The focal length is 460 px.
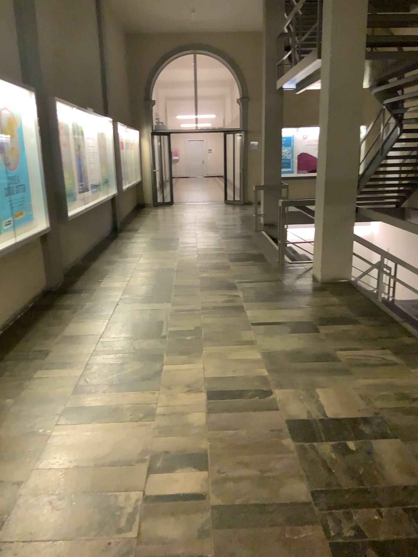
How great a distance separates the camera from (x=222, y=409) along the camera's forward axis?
283 cm

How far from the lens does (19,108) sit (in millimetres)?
4312

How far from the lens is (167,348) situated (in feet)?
12.3

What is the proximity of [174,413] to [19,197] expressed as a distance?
2760mm

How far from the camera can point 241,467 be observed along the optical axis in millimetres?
2273

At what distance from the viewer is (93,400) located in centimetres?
295

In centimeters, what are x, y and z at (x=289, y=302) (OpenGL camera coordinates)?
(84, -31, -477)

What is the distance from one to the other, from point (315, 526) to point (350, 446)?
0.62m

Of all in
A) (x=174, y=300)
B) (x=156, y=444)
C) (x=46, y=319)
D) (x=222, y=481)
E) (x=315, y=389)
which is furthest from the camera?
(x=174, y=300)

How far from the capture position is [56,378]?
10.7 feet

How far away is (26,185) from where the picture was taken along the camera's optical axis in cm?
448

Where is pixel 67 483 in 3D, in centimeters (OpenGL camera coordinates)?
(-67, -100, -219)

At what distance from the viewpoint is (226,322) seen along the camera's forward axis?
427 cm

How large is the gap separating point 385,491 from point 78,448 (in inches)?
60.7

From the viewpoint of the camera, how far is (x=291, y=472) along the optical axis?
223 centimetres

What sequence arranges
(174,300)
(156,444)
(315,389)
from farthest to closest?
(174,300) > (315,389) > (156,444)

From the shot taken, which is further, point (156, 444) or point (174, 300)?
point (174, 300)

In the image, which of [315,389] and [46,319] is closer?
[315,389]

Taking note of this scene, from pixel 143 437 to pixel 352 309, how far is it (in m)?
2.73

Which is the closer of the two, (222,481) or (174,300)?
(222,481)

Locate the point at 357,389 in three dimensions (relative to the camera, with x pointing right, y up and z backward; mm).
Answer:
(974, -766, -3018)

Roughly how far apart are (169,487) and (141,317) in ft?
7.80

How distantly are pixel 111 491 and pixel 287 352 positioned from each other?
6.11ft
